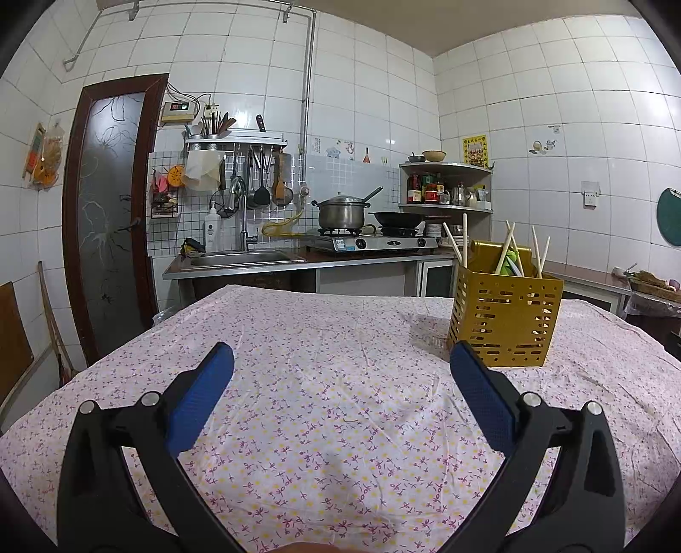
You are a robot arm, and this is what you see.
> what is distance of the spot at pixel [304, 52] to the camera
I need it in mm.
Depth: 1359 mm.
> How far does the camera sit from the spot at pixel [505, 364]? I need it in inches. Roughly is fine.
Roughly 12 in.
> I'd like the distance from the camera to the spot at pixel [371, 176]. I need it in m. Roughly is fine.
About 1.81 m from the camera.
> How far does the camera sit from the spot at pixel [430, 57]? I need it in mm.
It's roughly 1898 mm from the lens.
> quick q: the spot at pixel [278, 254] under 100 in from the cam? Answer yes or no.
Yes.
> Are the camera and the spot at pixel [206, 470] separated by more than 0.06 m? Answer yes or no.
Yes.
